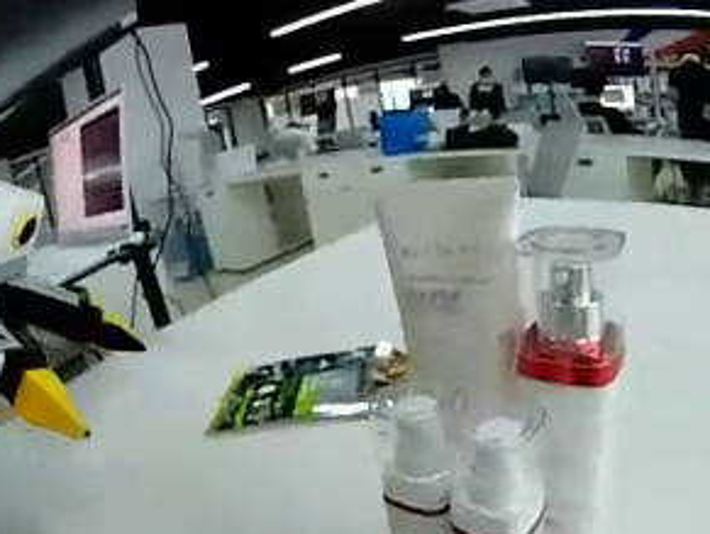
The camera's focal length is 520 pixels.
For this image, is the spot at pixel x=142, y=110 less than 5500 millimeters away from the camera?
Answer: Yep.
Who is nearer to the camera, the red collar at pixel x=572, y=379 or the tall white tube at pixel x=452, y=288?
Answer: red collar
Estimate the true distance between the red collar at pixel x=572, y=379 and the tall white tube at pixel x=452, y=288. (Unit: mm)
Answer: 58
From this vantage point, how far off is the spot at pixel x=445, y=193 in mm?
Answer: 193
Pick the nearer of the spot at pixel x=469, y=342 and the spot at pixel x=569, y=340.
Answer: spot at pixel x=569, y=340
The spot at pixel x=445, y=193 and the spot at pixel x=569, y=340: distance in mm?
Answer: 71
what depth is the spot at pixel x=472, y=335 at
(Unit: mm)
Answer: 198
